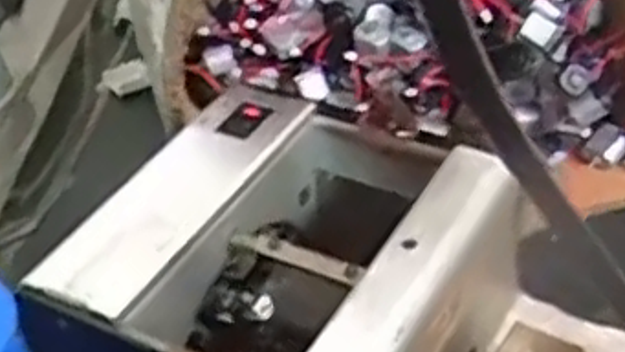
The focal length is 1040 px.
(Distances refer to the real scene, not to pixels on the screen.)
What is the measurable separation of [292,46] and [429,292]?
0.291m

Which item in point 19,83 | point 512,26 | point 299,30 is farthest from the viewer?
point 19,83

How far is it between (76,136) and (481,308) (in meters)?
0.351

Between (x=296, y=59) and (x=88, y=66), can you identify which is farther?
(x=88, y=66)

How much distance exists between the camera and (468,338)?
0.368 meters

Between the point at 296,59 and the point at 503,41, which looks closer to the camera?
the point at 503,41

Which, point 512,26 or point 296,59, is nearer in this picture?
point 512,26

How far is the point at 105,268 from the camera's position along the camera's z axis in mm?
339

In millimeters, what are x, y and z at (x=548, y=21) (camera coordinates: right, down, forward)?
(127, -83, 548)

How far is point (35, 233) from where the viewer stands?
572 millimetres

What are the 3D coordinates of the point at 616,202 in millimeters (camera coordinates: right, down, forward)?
(164, 14, 555)

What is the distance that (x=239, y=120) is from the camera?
0.393 metres

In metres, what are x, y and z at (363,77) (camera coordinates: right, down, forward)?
(0.029, -0.056, 0.590)

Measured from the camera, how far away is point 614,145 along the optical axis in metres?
0.555

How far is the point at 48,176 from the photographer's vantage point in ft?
2.008

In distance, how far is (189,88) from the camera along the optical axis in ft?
1.410

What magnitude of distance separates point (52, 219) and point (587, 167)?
0.973ft

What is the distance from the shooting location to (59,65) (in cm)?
68.9

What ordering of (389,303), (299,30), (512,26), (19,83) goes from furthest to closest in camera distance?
(19,83) > (299,30) > (512,26) > (389,303)

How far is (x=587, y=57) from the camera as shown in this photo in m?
0.521

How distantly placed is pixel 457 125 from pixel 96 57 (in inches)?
10.27

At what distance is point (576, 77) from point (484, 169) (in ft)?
0.591

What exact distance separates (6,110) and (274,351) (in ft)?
1.065
